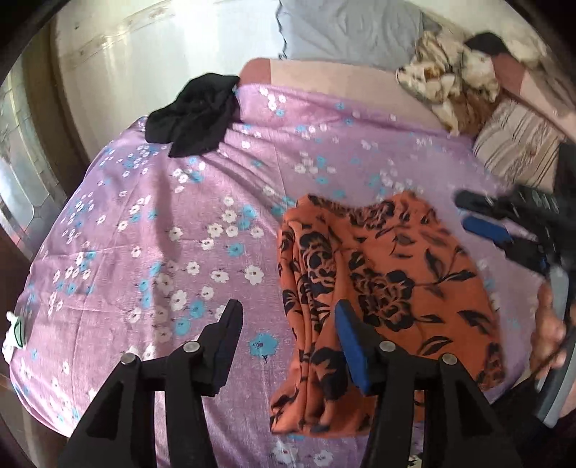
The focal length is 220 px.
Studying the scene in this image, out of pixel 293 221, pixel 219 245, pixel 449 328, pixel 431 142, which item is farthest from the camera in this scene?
pixel 431 142

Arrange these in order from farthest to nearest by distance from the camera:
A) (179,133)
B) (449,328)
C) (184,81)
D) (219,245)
(184,81)
(179,133)
(219,245)
(449,328)

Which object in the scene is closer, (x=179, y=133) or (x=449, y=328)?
(x=449, y=328)

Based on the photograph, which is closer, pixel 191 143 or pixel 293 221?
pixel 293 221

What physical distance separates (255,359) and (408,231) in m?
0.218

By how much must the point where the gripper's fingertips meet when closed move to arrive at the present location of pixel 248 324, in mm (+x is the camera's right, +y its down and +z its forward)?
(-39, 43, 81)

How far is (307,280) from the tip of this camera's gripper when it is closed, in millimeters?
53

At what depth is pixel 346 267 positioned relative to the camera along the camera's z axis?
0.191 meters

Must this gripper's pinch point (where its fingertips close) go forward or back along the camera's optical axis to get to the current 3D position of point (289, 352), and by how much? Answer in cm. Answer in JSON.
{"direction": "forward", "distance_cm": 6.3}

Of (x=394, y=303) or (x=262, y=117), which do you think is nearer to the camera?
(x=394, y=303)

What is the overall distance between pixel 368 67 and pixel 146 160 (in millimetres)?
741

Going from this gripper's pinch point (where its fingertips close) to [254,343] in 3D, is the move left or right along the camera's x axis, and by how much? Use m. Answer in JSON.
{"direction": "left", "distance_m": 0.031}

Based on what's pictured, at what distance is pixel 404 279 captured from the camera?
7.43 inches

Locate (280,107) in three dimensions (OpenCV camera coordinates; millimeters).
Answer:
(-17, -387, 523)

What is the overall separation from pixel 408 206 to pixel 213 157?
389 mm

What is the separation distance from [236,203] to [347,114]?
17.43 inches

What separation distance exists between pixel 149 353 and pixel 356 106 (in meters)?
0.698

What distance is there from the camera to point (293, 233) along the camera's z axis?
0.716 feet

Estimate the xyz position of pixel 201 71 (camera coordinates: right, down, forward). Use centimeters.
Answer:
(-33.5, -69.4, 61.5)

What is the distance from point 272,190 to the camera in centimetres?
36.1

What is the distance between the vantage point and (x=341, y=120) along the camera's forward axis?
1.792ft

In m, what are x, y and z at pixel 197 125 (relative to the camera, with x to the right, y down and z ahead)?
(-0.221, -0.301, 0.454)

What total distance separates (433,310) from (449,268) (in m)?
0.058

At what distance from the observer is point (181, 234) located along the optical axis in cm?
29.4

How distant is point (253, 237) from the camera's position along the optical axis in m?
0.288

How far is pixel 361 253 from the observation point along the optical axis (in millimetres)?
213

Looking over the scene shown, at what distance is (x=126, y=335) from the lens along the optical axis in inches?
7.42
